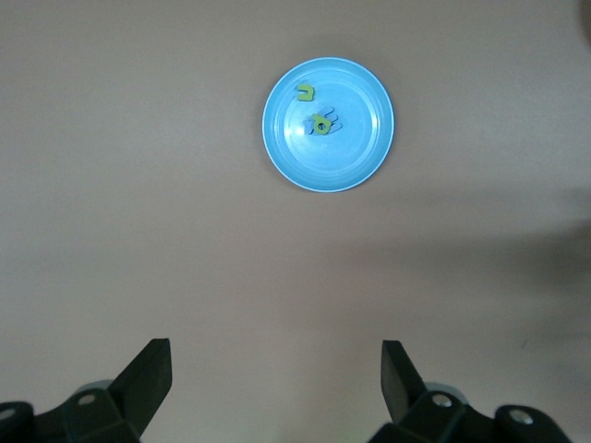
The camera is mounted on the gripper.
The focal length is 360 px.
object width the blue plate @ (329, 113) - 19.9 centimetres
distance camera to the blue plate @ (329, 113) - 55.5 centimetres
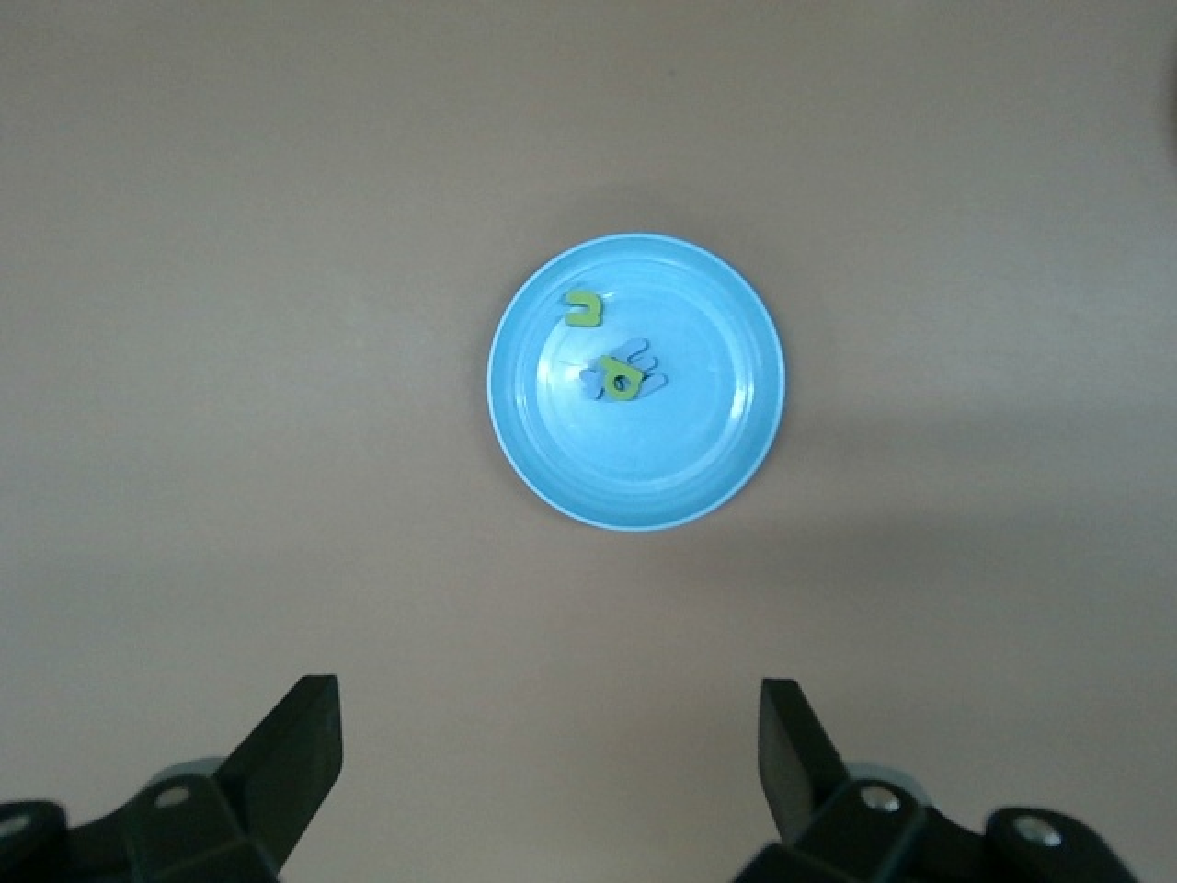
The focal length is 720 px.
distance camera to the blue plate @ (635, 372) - 48.3 centimetres
